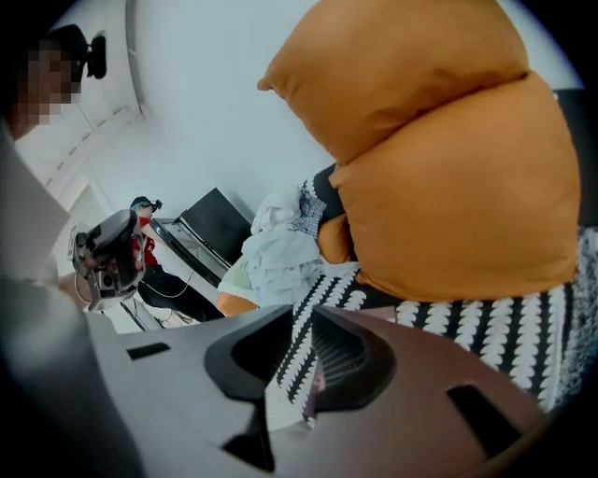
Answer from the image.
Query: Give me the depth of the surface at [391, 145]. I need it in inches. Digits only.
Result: 7.3
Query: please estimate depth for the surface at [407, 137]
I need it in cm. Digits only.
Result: 16.1
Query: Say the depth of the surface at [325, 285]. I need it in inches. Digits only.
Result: 17.9
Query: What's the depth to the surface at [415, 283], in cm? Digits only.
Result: 23.0
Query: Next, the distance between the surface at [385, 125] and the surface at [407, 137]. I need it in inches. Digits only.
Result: 1.6
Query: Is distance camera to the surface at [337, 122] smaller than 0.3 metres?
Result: yes
